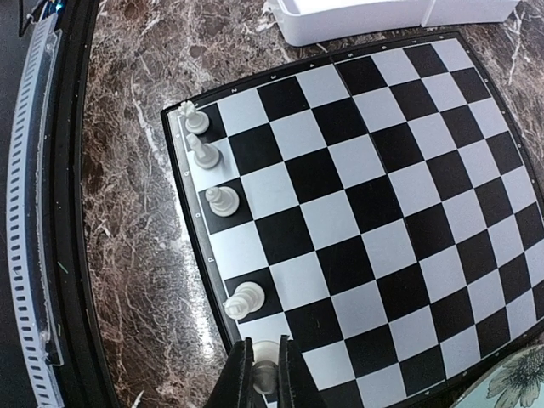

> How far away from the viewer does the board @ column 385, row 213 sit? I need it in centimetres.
18.2
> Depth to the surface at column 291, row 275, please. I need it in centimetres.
18.3
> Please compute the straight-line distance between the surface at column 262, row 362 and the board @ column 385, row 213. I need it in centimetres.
13.8
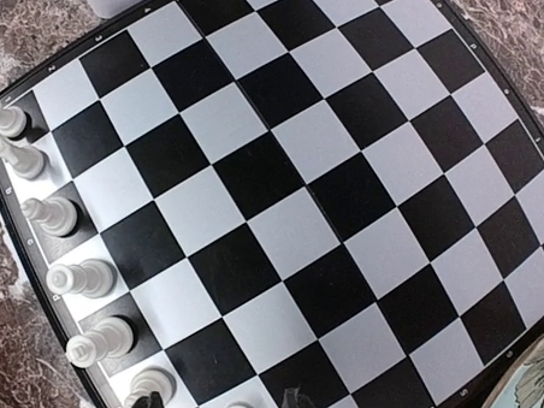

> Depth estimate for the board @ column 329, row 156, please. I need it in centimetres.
19.4
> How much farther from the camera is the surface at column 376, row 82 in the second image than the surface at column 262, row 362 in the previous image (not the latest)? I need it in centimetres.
12.5
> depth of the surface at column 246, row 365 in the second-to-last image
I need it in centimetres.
7.3
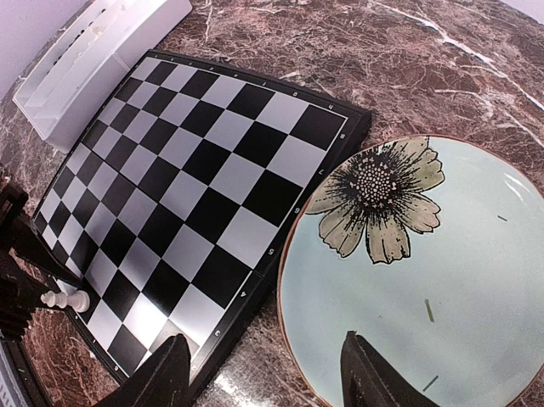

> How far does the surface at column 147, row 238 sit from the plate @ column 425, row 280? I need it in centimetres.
20.1
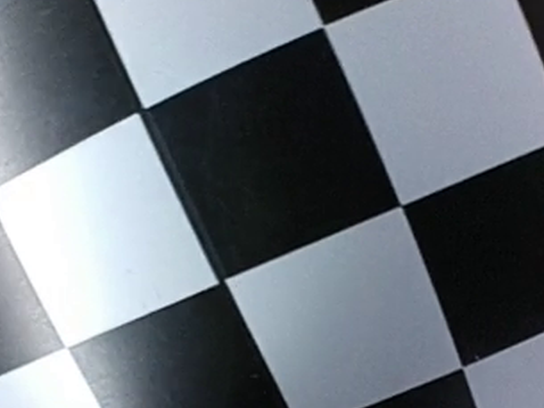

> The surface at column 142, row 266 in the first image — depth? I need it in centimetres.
21.3
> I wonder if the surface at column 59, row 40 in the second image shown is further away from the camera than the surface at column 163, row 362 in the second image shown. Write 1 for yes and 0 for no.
1
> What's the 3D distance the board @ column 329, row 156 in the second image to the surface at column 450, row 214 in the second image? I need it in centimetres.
6.7
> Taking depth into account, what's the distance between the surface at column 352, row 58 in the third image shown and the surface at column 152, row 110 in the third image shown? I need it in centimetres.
19.8
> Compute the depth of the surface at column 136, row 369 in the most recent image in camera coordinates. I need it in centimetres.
10.6
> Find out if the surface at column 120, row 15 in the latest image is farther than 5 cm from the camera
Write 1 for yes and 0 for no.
1
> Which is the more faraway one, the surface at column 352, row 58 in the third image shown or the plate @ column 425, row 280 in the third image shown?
surface at column 352, row 58 in the third image shown
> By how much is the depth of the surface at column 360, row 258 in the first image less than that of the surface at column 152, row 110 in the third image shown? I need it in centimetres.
8.3
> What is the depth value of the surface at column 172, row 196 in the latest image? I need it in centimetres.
10.0
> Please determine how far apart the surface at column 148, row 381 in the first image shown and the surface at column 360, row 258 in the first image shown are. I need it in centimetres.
19.4
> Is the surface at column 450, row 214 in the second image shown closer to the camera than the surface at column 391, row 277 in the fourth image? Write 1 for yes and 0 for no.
0
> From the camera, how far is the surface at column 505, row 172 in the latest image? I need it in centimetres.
9.6
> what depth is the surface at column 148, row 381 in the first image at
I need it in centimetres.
19.8
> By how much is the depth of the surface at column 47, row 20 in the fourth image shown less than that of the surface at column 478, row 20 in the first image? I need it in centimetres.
11.1
